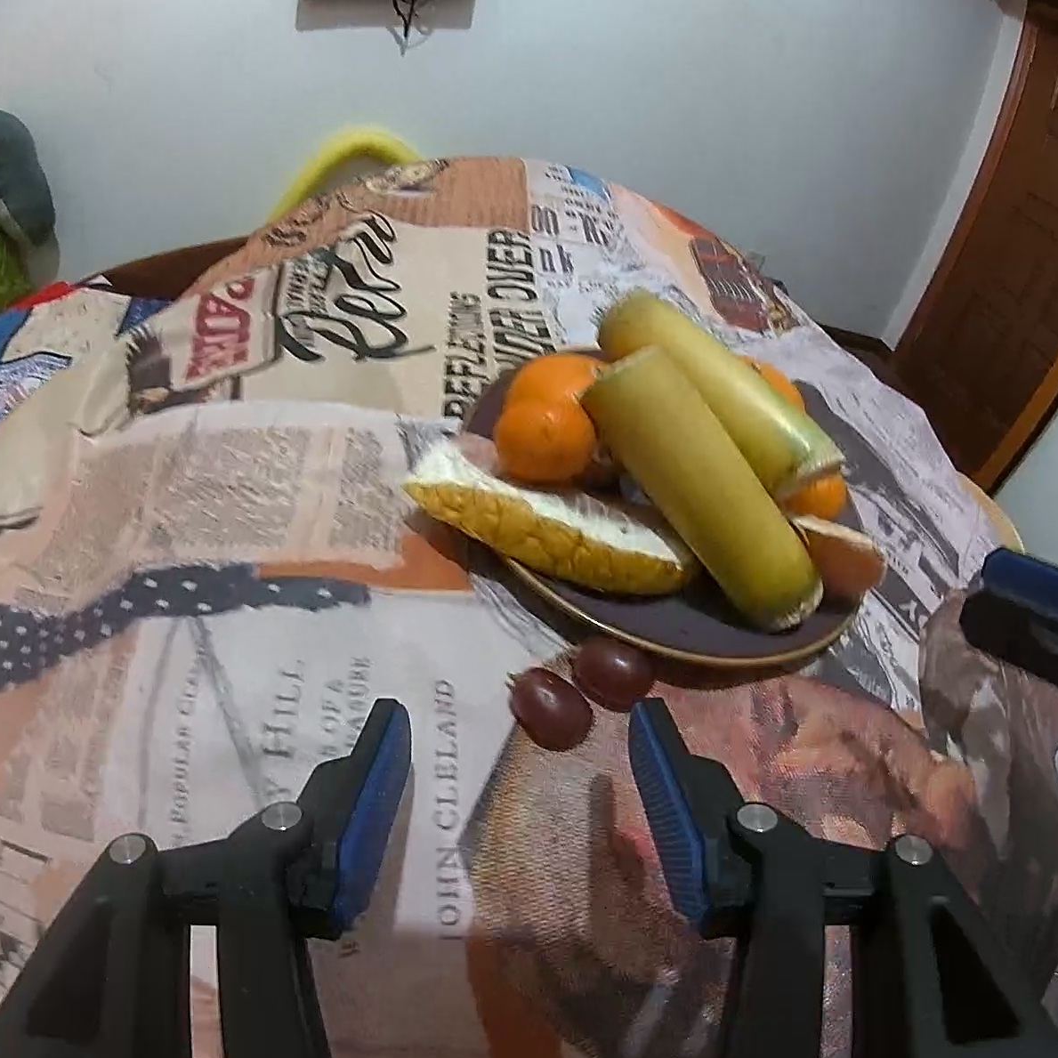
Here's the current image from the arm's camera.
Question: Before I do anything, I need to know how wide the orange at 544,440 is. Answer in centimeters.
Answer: 3.3 cm.

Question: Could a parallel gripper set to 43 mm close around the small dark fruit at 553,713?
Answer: Yes.

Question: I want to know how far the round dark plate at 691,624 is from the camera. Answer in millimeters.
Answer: 195 mm.

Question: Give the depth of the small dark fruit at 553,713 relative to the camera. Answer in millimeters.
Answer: 155 mm.

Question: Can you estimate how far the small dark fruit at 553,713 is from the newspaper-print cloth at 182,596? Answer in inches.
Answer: 5.0 in.

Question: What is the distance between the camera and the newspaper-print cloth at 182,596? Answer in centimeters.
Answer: 15.9 cm.

